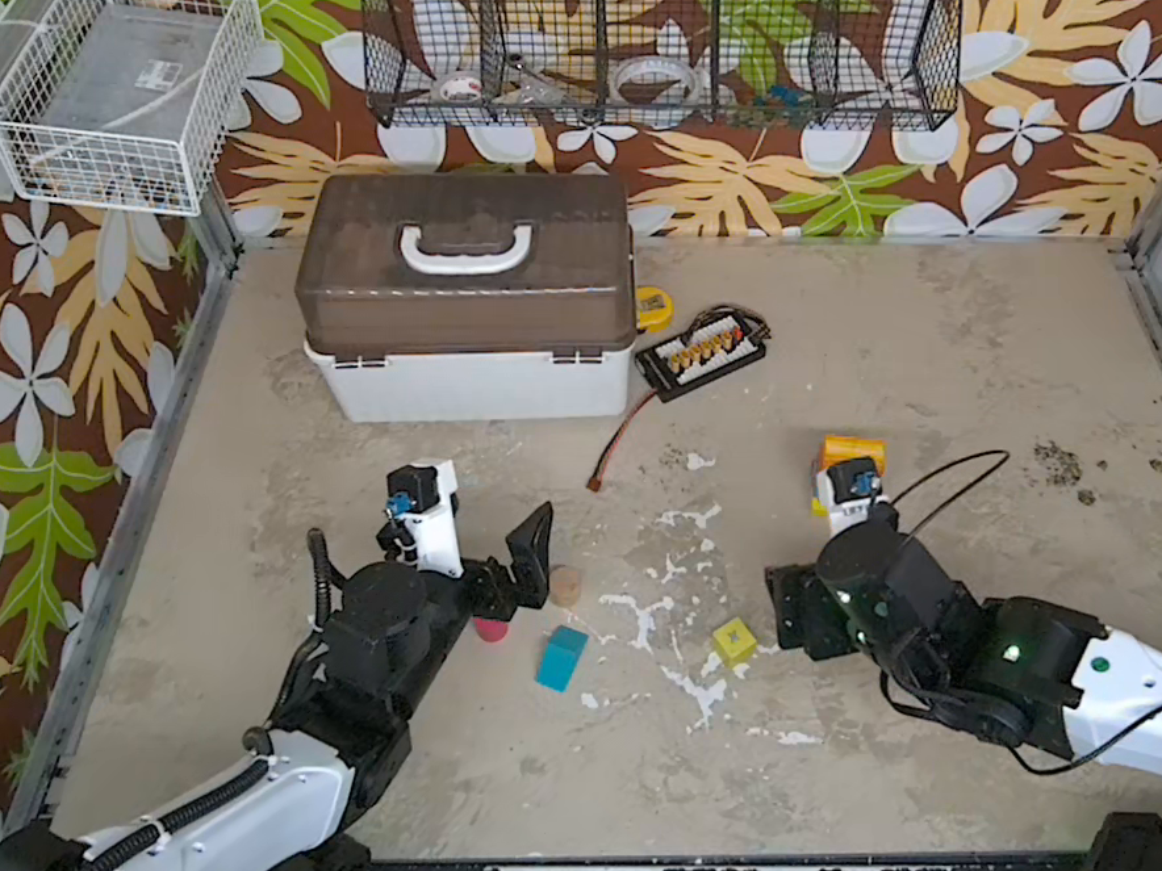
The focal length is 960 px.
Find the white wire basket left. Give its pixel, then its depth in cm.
(116, 83), 87.0 cm
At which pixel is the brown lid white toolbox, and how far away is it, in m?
(479, 297), 0.890 m
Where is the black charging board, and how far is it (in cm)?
(722, 339), 110.9 cm
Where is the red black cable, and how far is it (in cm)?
(598, 480), 101.0 cm
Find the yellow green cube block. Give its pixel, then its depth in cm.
(734, 640), 87.7 cm
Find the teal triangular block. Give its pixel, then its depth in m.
(557, 654), 0.883 m
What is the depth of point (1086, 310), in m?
1.179
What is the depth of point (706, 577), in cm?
94.3
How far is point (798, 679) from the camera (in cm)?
88.6
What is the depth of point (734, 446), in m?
1.038
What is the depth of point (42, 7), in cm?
84.9
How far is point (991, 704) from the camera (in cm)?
56.5
